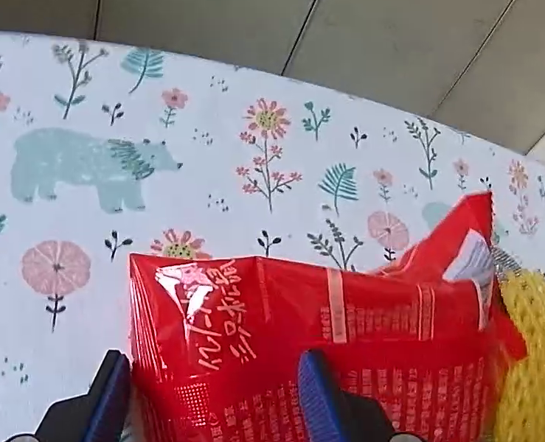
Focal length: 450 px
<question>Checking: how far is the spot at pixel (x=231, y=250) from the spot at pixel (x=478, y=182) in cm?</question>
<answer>16.2</answer>
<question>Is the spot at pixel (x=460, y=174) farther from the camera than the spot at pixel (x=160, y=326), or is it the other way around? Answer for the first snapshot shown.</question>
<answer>spot at pixel (x=460, y=174)</answer>
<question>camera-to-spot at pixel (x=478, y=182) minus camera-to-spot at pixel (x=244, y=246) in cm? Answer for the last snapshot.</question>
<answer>8.2</answer>
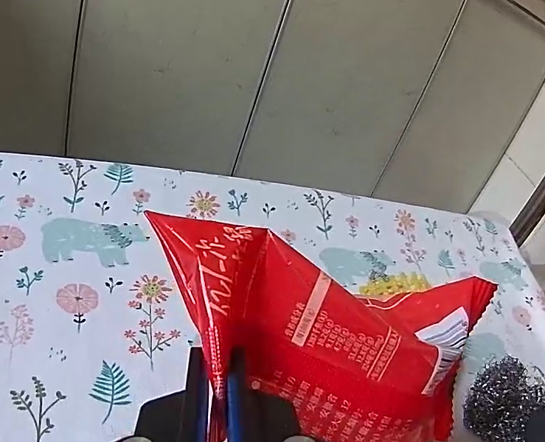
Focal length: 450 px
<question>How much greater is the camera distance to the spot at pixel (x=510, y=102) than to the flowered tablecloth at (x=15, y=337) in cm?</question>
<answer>90.0</answer>
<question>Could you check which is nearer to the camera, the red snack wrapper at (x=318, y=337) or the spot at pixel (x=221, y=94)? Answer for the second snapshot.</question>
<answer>red snack wrapper at (x=318, y=337)</answer>
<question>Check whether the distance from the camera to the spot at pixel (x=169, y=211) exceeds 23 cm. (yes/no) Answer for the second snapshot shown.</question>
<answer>yes</answer>
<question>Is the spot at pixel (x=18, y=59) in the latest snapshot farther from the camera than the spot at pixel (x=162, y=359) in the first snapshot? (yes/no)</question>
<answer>yes</answer>
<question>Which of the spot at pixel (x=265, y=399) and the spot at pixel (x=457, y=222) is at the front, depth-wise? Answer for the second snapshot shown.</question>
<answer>spot at pixel (x=265, y=399)</answer>
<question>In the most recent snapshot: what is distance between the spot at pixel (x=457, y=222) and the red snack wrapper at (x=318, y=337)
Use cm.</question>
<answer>32.3</answer>
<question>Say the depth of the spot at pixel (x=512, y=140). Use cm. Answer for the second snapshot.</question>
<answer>118.3</answer>
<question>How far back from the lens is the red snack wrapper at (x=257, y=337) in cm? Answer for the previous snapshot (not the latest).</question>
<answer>11.3</answer>
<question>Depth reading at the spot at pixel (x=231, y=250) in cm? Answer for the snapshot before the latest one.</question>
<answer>15.9</answer>
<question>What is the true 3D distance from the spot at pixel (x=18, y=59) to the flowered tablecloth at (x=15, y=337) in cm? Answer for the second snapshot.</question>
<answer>78.8</answer>
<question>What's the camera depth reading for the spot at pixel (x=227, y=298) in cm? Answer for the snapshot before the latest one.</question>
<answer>11.3</answer>
